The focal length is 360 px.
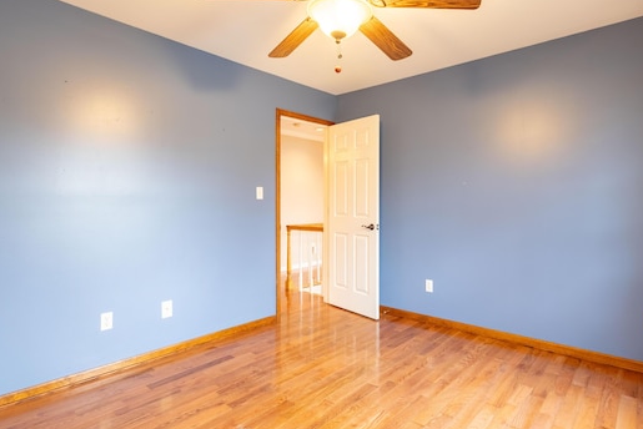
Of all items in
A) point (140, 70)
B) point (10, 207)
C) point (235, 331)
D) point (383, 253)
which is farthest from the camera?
point (383, 253)

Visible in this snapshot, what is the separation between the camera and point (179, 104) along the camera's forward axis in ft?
9.48

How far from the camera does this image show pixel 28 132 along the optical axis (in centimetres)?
223

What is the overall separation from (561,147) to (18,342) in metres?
3.90

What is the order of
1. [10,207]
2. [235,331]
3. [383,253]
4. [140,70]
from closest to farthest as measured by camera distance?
1. [10,207]
2. [140,70]
3. [235,331]
4. [383,253]

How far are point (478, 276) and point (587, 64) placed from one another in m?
1.87

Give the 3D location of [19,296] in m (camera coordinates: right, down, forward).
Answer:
(-1.79, 0.48, 2.22)

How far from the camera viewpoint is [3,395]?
2.18 metres

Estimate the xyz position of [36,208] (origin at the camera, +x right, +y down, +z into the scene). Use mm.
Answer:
(-1738, -38, 2267)

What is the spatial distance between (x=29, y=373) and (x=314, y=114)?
3.17m

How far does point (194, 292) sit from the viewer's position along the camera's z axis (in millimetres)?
3008

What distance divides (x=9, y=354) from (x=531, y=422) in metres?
2.98

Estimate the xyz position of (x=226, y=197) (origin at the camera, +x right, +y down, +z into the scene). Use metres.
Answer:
(-0.84, -0.15, 3.21)

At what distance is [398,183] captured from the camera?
12.2 ft

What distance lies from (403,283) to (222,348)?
1841 millimetres

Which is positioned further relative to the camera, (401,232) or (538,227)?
(401,232)

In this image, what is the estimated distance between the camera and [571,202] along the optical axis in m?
2.67

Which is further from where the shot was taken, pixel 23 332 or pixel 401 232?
pixel 401 232

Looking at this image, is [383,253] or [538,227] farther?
[383,253]

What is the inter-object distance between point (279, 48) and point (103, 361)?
238 cm

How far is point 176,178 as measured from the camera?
289cm

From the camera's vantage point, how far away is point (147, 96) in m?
2.71

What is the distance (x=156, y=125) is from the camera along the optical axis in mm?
2768
